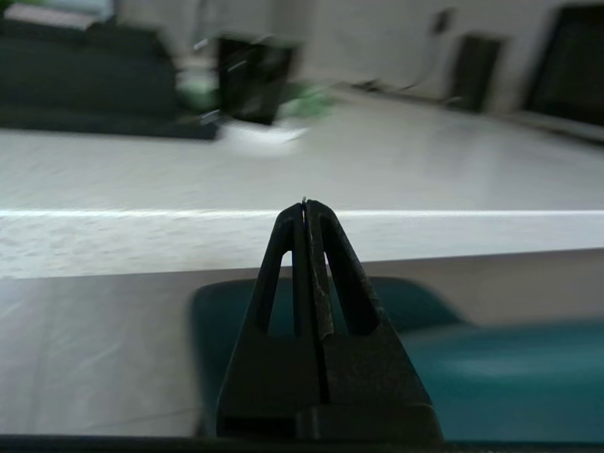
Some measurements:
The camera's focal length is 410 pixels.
**Question:** How far is the spot at (x=20, y=160) from where the picture was taken? Give it in centimetres.
**Answer:** 22.7cm or so.

**Question:** How far is the spot at (x=440, y=172) from where the picture was taken? Give it in centimetres.
**Answer:** 38.7cm or so.

**Question:** How far is the spot at (x=559, y=336) from where the picture was taken? Give it in centimetres.
**Answer:** 18.5cm or so.

**Question:** How far is the spot at (x=94, y=223) from where the picture was taken? Give it in centimetres.
**Answer:** 19.1cm or so.

**Question:** How far is the spot at (x=4, y=361) from where the picture was taken? Give it in centimetres.
**Answer:** 108.9cm or so.

**Question:** How far is the spot at (x=584, y=53) from where the picture was taken? Give it in centimetres.
**Answer:** 96.1cm or so.

**Question:** Estimate the distance between the camera and the spot at (x=470, y=104). Give it in centimetres.
**Answer:** Around 130.3cm.

